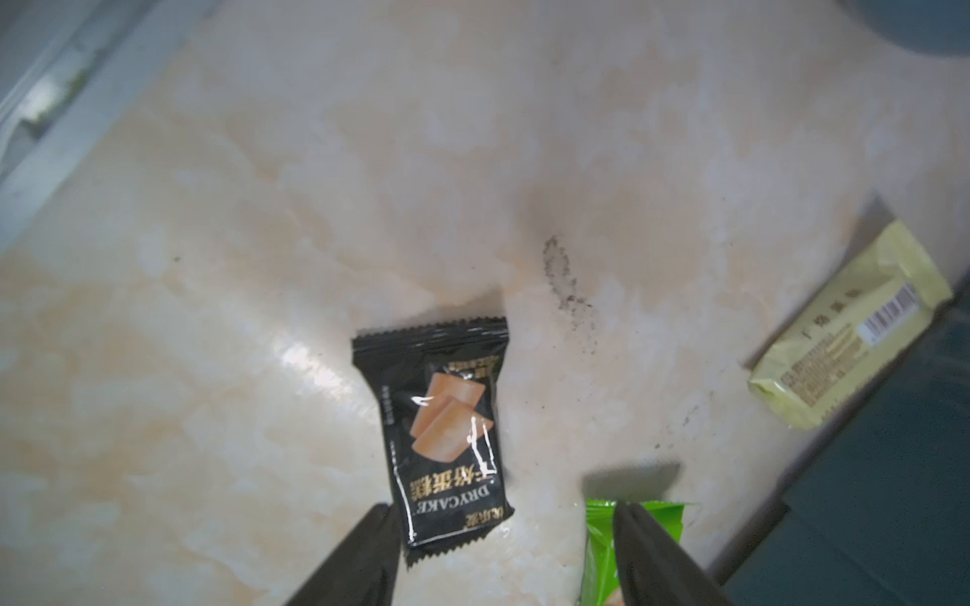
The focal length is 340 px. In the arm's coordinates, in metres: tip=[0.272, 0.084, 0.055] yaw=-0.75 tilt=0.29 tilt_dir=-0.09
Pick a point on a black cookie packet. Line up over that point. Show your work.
Black cookie packet: at (446, 436)
Where the gripper would land: (473, 433)
Error right in the image ≈ -0.010 m
Error up in the image ≈ 0.000 m
Image right, in the arm's axes = (cos(yaw), sin(yaw)) = (cos(-0.75), sin(-0.75)) = (0.732, -0.682)
Image up, in the arm's axes = (-sin(yaw), cos(yaw)) = (0.682, 0.732)
Move = error right × image right + error up × image up = -0.010 × (0.732, -0.682) + 0.000 × (0.682, 0.732) = (-0.007, 0.007) m
Target = tip + move = (0.272, 0.084) + (-0.007, 0.007) = (0.265, 0.091) m
Length of the move = √((-0.007)² + 0.007²) = 0.010 m
Lined up before moving (within 0.02 m)? 0.010 < 0.02, so yes
